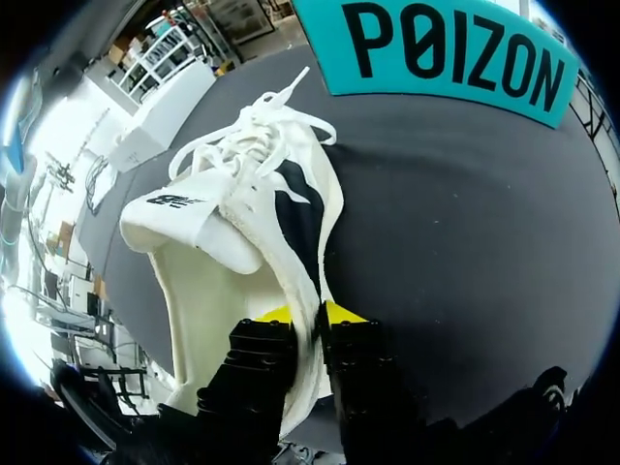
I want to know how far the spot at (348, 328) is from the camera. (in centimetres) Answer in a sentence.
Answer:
From the lens, the spot at (348, 328) is about 8.3 centimetres away.
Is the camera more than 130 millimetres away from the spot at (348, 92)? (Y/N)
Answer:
Y
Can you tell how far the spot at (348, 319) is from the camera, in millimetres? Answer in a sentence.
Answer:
Looking through the camera, the spot at (348, 319) is about 92 millimetres away.
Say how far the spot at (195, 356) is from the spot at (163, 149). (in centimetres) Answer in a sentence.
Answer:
The distance separating the spot at (195, 356) and the spot at (163, 149) is roughly 45.1 centimetres.
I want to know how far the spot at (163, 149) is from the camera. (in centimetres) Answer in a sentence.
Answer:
In camera coordinates, the spot at (163, 149) has a depth of 36.4 centimetres.
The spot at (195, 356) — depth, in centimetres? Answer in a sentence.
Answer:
The spot at (195, 356) lies at roughly 13.3 centimetres from the camera.
